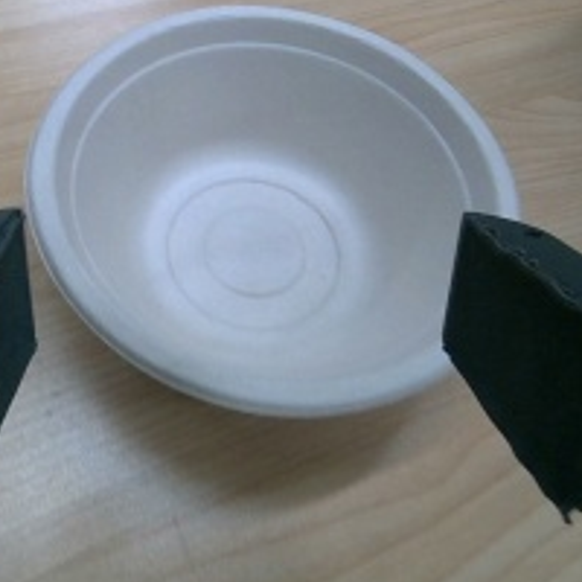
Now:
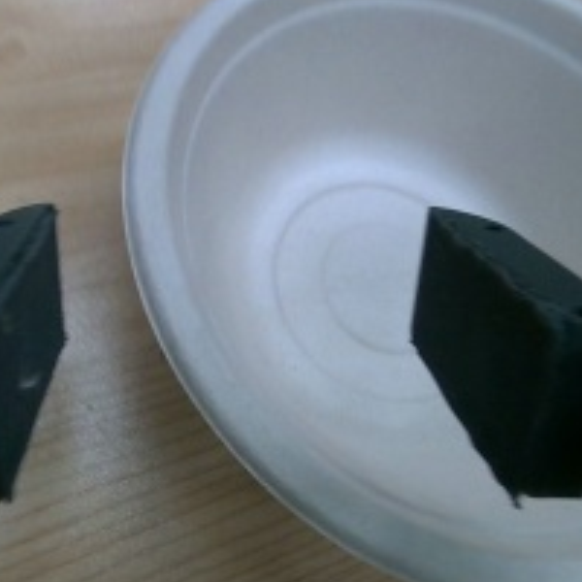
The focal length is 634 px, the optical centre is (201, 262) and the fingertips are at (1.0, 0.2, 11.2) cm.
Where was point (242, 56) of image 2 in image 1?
[115, 96]
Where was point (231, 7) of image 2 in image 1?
[102, 63]
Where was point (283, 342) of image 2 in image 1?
[175, 297]
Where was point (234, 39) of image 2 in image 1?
[104, 86]
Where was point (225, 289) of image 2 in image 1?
[127, 263]
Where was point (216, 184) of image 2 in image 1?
[110, 188]
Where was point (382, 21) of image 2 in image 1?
[225, 60]
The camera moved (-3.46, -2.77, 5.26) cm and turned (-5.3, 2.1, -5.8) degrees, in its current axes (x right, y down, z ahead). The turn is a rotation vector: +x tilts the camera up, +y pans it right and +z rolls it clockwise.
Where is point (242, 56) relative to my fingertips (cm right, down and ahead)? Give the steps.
Same point in image 1: (115, 96)
Lens distortion: small
With the camera's turn undone = (115, 96) rotated by (5.3, -2.1, 5.8) degrees = (109, 21)
Parallax in x = 109 − 242 = -133 px
Pixels from centre = 109 − 201 = -92 px
Depth = (focal length × move right − pixels from centre × move ahead) / parallax = (634 × (-3.46) − (-92) × 5.26) / (-133) = (-2193.64 − (-483.92)) / (-133) = -1709.72 / (-133) = 12.9 cm
Right of the camera = (x − centre x) × depth / focal length = (242 − 201) × 12.9 / 634 = 0.8 cm
Down from the camera = (y − centre y) × depth / focal length = (56 − 262) × 12.9 / 634 = -4.2 cm
Offset = (right, down, depth) − fingertips = (0.8, -4.2, 12.9) − (1.0, 0.2, 11.2) = (-0.2, -4.4, 1.7) cm
Between the fingers? no
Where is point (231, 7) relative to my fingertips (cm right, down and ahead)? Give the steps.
Same point in image 1: (102, 63)
Lens distortion: small
With the camera's turn undone = (102, 63) rotated by (5.3, -2.1, 5.8) degrees = (99, -16)
Parallax in x = 99 − 231 = -132 px
Pixels from centre = 99 − 201 = -102 px
Depth = (focal length × move right − pixels from centre × move ahead) / parallax = (634 × (-3.46) − (-102) × 5.26) / (-132) = (-2193.64 − (-536.52)) / (-132) = -1657.12 / (-132) = 12.6 cm
Right of the camera = (x − centre x) × depth / focal length = (231 − 201) × 12.6 / 634 = 0.6 cm
Down from the camera = (y − centre y) × depth / focal length = (7 − 262) × 12.6 / 634 = -5.1 cm
Offset = (right, down, depth) − fingertips = (0.6, -5.1, 12.6) − (1.0, 0.2, 11.2) = (-0.4, -5.3, 1.4) cm
Between the fingers? no
